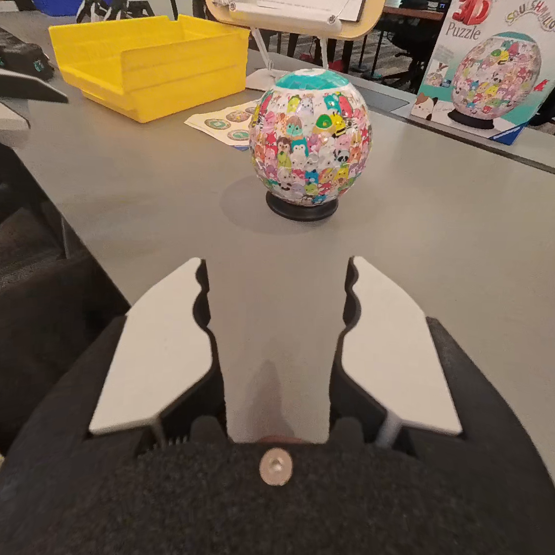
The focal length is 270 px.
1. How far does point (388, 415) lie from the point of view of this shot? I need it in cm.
6.1 centimeters.
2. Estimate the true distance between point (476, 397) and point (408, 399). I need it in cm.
1.6 centimeters.
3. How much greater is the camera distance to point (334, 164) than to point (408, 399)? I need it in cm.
18.6 centimeters.
